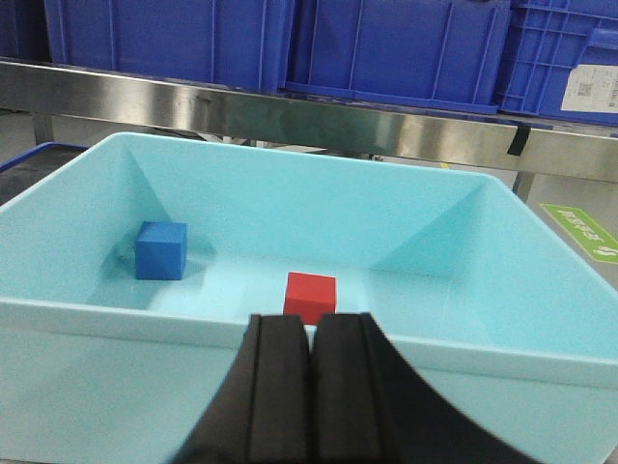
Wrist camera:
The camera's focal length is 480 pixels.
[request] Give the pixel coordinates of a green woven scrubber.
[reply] not in frame
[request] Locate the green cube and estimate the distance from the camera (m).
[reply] green cube not visible
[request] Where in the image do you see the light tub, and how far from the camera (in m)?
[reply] (96, 314), 0.180 m
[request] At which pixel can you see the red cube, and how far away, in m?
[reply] (311, 294), 0.316 m
